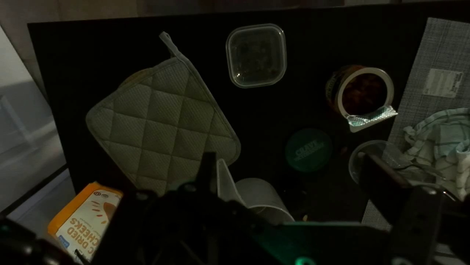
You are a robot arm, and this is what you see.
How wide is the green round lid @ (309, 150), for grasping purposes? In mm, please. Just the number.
86

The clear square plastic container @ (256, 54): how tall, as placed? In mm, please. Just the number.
16

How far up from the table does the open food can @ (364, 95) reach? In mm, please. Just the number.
73

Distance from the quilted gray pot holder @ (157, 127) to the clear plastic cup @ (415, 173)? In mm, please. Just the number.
485

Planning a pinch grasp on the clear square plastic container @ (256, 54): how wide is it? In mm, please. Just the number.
92

